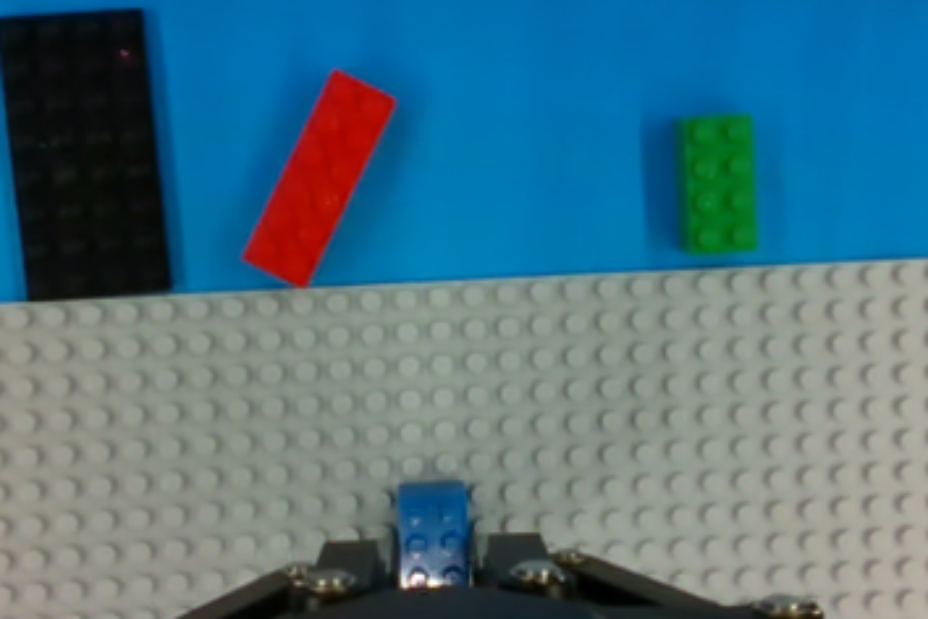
Measure the width of the red block seen at (349, 111) from the image.
Answer:
~0.016 m
Sanity check: how long is the red block seen at (349, 111) really?
Answer:
~0.048 m
Depth to the red block seen at (349, 111), please.
Answer:
~0.265 m
